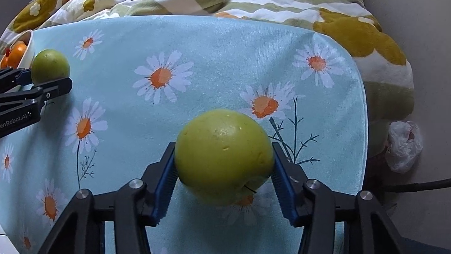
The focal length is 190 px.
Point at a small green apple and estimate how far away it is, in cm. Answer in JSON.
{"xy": [223, 152], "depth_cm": 8.6}
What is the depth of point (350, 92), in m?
0.140
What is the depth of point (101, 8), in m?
0.566
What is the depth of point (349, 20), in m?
0.326
